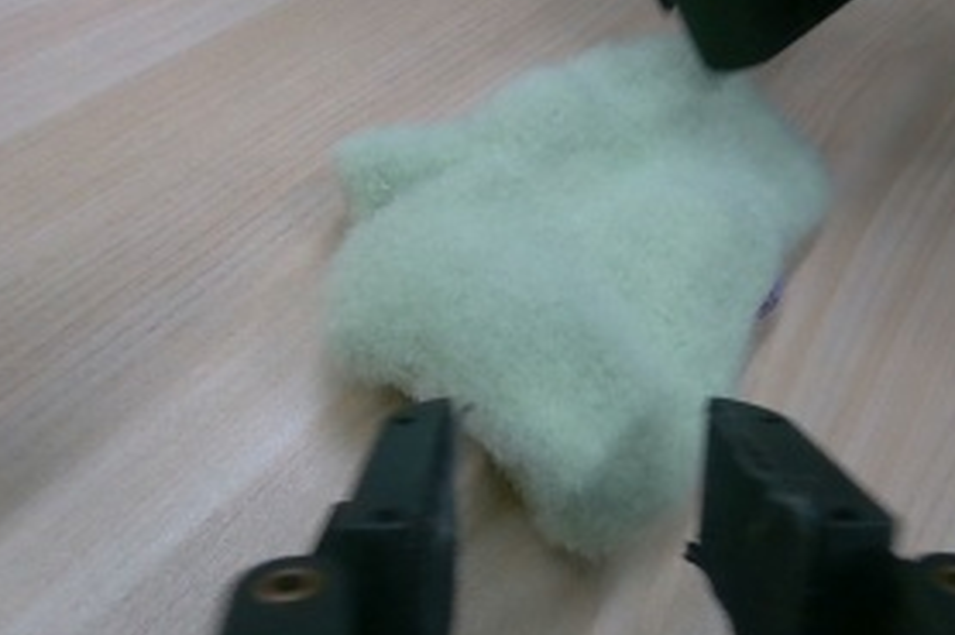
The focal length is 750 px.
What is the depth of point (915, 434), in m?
0.153
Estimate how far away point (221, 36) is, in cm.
16.2
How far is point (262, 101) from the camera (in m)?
0.156
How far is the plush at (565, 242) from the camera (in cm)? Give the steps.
Actual size ≈ 7.1 cm
Edge pixels: (424, 127), (733, 379)
Size in pixels = √((733 - 424)² + (379 - 127)²) = 399 px
Distance from the camera = focal length × actual size / size in pixels = 750 × 7.1 / 399 = 13.3 cm
